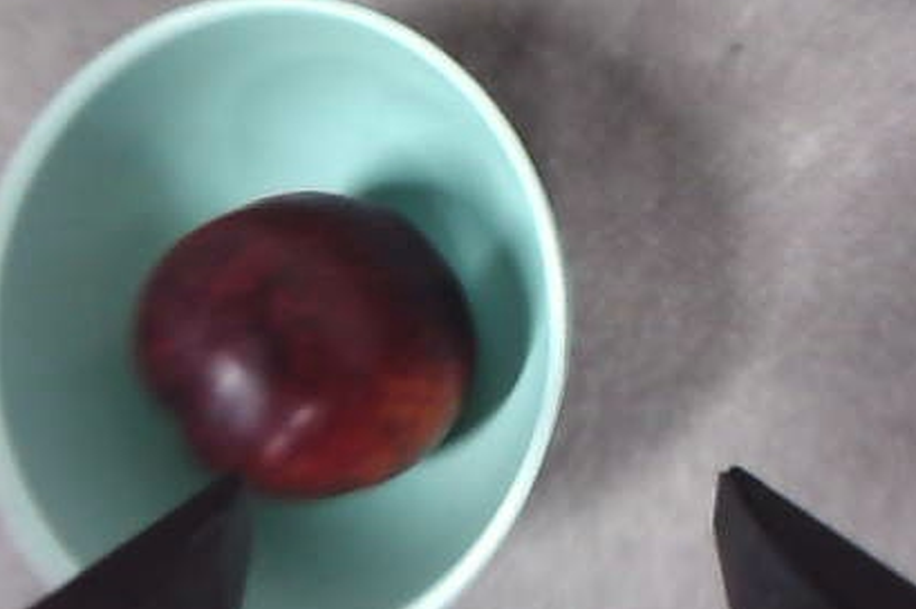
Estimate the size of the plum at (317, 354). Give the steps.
Actual span ~ 5.9 cm
Opposite edges: (217, 218), (401, 469)
Span in the image = sqrt((401 - 217)**2 + (469 - 218)**2) = 311 px
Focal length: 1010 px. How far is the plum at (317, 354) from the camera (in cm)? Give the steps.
Depth = focal length * actual span / span in the image = 1010 * 5.9 / 311 = 19.2 cm
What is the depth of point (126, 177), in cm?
21.8
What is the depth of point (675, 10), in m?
0.22
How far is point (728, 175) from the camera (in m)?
0.21
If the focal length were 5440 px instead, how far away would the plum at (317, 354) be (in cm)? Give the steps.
Depth = focal length * actual span / span in the image = 5440 * 5.9 / 311 = 103.2 cm
